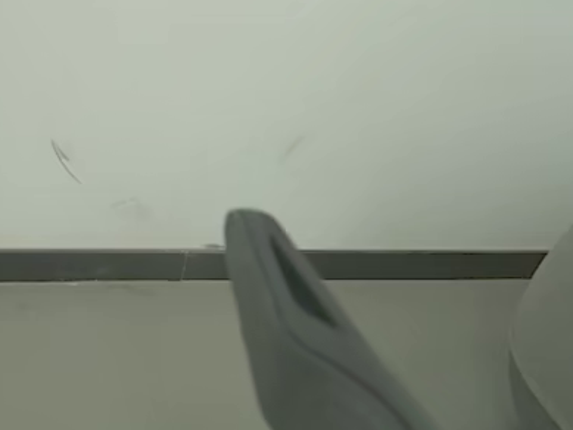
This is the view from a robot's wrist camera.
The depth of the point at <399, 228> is 38.9 inches.
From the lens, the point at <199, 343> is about 33.3 inches away.
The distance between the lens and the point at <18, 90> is 28.5 inches.
